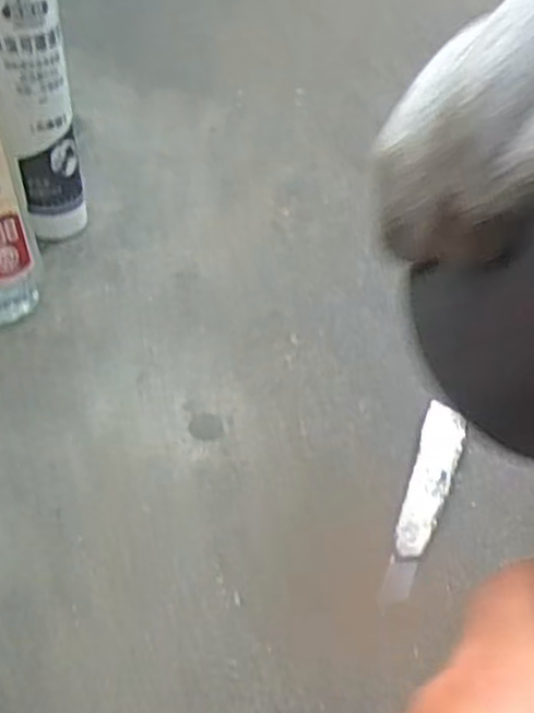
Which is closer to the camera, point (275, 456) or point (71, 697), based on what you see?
point (71, 697)

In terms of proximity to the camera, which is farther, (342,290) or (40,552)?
(342,290)

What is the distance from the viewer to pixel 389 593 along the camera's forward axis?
1.661 ft

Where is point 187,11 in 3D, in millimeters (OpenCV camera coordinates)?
(-107, -464, 1132)

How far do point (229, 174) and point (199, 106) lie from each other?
6.31 inches

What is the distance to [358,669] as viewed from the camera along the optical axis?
469 mm

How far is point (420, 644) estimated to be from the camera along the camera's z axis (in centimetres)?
48.2

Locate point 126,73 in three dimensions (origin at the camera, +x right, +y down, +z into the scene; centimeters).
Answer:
(-17.2, -34.5, 102.3)

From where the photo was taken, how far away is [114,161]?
87.2 cm

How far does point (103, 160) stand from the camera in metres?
0.868

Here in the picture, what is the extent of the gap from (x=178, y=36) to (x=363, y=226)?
0.461 metres

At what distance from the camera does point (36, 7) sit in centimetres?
63.2

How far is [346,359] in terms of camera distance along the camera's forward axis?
669 millimetres

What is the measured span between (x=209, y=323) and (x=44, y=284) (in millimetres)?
150

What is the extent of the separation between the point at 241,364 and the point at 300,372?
0.049 metres

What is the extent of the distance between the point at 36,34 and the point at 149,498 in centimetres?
36.9

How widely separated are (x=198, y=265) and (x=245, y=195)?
5.06 inches

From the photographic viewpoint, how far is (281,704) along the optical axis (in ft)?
1.482

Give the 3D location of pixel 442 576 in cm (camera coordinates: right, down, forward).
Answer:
(11.7, 14.6, 51.3)

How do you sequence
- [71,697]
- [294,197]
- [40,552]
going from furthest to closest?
[294,197] → [40,552] → [71,697]

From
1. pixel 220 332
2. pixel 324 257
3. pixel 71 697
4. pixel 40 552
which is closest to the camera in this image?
pixel 71 697

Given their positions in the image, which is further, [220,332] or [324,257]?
[324,257]

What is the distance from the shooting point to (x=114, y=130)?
914mm
